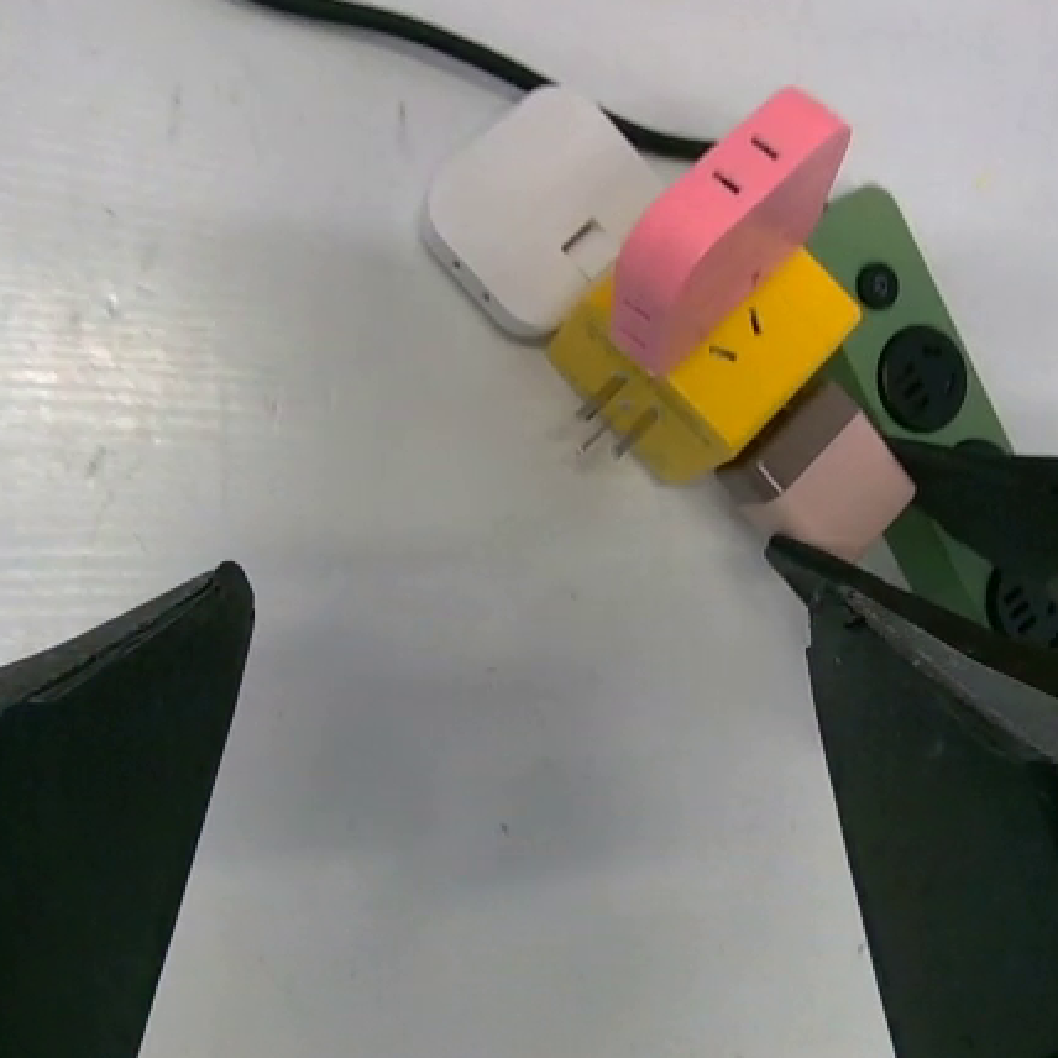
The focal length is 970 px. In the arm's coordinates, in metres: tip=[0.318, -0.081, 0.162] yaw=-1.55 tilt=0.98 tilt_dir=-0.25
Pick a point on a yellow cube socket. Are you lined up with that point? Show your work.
Yellow cube socket: pixel (688, 418)
Going straight down, the gripper lands at: (364, 565)
Offset right in the image ≈ 0.078 m
Offset up in the image ≈ 0.041 m
Image right, in the arm's axes = (cos(yaw), sin(yaw)) = (cos(-1.55), sin(-1.55)) = (0.021, -1.000)
Image up, in the arm's axes = (-sin(yaw), cos(yaw)) = (1.000, 0.021)
Move = offset right × image right + offset up × image up = 0.078 × (0.021, -1.000) + 0.041 × (1.000, 0.021) = (0.043, -0.077) m
New position = tip + move = (0.318, -0.081) + (0.043, -0.077) = (0.361, -0.158) m
Distance to move = √(0.043² + (-0.077)²) = 0.088 m
Lined up (within 0.02 m)? 0.088 ≥ 0.02, so no
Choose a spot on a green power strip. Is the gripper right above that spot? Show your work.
Green power strip: pixel (903, 362)
Going straight down, the gripper lands at: (364, 565)
Offset right in the image ≈ 0.171 m
Offset up in the image ≈ 0.068 m
Image right, in the arm's axes = (cos(yaw), sin(yaw)) = (cos(-1.55), sin(-1.55)) = (0.021, -1.000)
Image up, in the arm's axes = (-sin(yaw), cos(yaw)) = (1.000, 0.021)
Move = offset right × image right + offset up × image up = 0.171 × (0.021, -1.000) + 0.068 × (1.000, 0.021) = (0.072, -0.170) m
New position = tip + move = (0.318, -0.081) + (0.072, -0.170) = (0.390, -0.251) m
Distance to move = √(0.072² + (-0.170)²) = 0.185 m
Lined up (within 0.02 m)? 0.185 ≥ 0.02, so no
